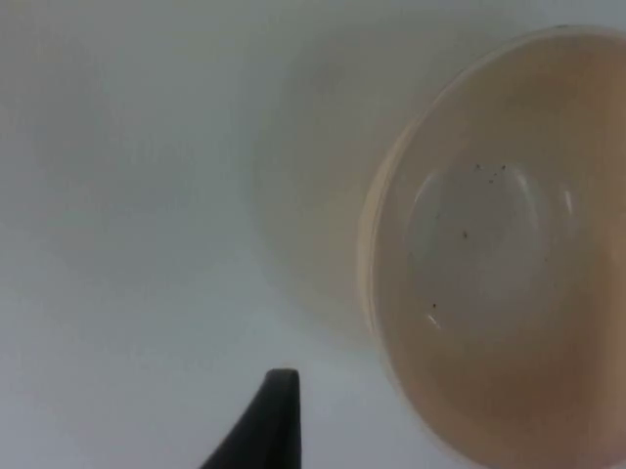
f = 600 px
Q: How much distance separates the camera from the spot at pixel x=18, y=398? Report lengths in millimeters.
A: 217 millimeters
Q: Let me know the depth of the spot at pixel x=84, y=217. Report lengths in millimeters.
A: 218 millimeters
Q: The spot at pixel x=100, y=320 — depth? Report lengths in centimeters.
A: 22.2 centimeters
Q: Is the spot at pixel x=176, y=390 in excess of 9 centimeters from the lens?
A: Yes
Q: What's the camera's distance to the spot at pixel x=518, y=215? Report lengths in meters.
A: 0.266 meters
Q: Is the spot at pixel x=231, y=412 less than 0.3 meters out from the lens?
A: Yes
